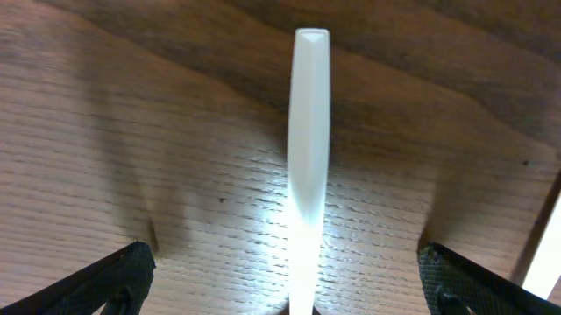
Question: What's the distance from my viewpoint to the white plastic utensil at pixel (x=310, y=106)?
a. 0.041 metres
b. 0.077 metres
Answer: b. 0.077 metres

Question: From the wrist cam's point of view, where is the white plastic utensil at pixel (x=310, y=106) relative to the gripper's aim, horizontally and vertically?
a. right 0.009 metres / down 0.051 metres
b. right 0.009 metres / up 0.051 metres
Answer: b. right 0.009 metres / up 0.051 metres

